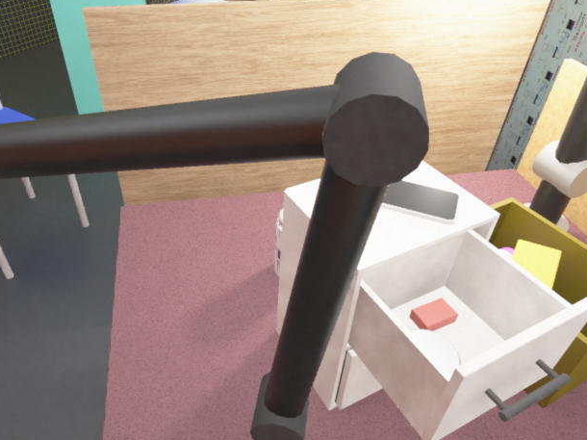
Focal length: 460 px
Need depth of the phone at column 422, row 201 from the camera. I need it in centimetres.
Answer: I'd say 66.3 centimeters.
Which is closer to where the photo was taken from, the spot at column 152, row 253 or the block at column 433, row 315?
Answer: The block at column 433, row 315 is nearer the lens.
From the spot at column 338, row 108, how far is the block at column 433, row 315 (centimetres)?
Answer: About 48.9 centimeters apart.
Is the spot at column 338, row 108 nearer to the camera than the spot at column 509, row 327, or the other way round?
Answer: Going with the spot at column 338, row 108.
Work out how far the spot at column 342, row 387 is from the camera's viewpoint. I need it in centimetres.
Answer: Approximately 72.7 centimeters.
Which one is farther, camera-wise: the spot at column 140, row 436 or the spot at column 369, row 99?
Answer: The spot at column 140, row 436 is further away.
